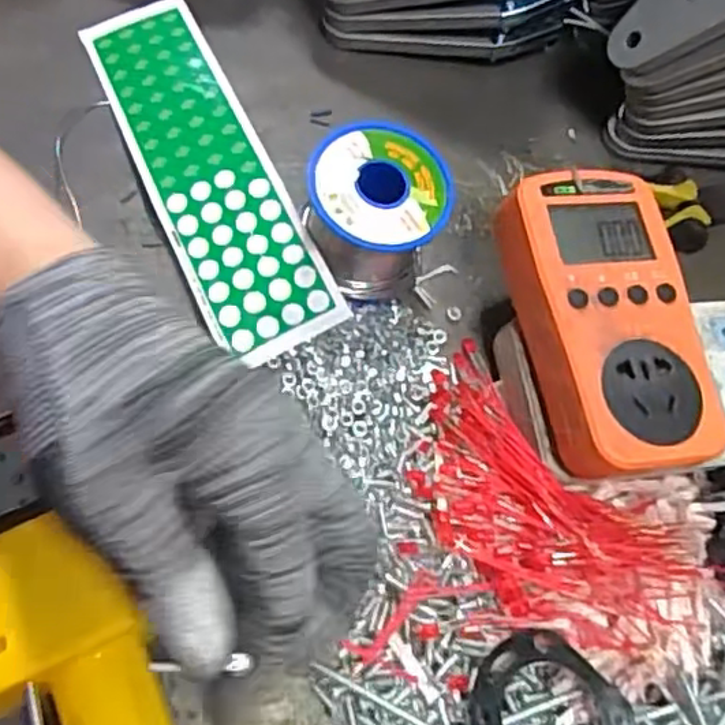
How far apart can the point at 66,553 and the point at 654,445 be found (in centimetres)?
22.0

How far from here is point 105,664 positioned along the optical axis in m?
0.26

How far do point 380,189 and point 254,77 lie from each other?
14.6 centimetres

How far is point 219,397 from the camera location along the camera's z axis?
21.2 centimetres

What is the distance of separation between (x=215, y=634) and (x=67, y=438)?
2.70 inches

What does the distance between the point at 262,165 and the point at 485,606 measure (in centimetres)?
22.2

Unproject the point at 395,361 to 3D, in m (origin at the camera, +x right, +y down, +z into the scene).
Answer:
(0.014, -0.002, 0.366)

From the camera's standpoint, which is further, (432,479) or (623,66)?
(623,66)

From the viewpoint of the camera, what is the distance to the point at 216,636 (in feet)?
0.73

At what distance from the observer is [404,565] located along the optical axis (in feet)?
1.10

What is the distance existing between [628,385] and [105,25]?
0.33 metres

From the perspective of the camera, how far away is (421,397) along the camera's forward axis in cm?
36.5

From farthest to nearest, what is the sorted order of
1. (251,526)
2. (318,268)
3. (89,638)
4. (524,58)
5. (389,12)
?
(524,58)
(389,12)
(318,268)
(89,638)
(251,526)

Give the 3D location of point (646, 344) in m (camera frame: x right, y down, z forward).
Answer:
(0.114, -0.009, 0.324)

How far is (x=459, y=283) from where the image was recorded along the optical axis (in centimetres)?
39.7

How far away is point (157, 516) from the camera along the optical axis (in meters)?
0.21

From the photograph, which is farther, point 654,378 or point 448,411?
point 448,411

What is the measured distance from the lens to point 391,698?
32.0 cm

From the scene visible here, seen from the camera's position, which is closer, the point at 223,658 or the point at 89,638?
the point at 223,658

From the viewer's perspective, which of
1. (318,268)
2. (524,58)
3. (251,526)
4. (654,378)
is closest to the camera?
(251,526)

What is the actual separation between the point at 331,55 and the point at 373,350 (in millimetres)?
192

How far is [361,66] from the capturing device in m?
0.44

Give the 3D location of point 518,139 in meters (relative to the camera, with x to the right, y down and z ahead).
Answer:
(0.091, -0.132, 0.445)
